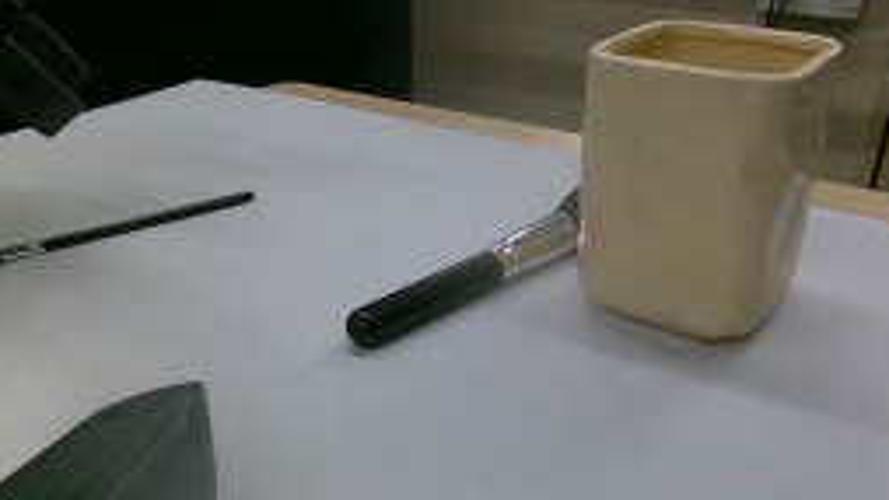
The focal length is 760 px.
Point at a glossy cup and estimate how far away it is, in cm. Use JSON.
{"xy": [701, 176], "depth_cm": 27.4}
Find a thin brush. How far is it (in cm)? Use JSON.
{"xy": [92, 236], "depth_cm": 40.8}
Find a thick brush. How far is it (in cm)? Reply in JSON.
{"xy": [467, 281], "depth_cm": 33.9}
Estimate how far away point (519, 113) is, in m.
1.74
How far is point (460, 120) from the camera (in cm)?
64.9
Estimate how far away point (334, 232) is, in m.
0.41
